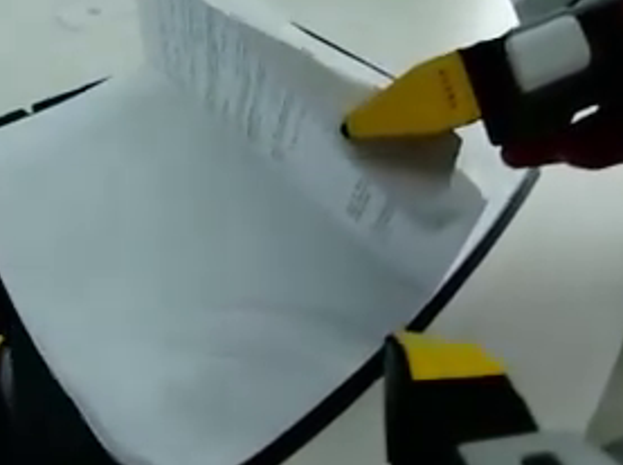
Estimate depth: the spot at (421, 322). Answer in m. 0.270
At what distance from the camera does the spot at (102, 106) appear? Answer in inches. 13.1
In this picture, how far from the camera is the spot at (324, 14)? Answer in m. 0.528
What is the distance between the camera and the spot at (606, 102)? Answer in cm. 16.4
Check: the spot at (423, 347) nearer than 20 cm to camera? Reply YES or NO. YES
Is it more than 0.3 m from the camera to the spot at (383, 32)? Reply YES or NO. YES
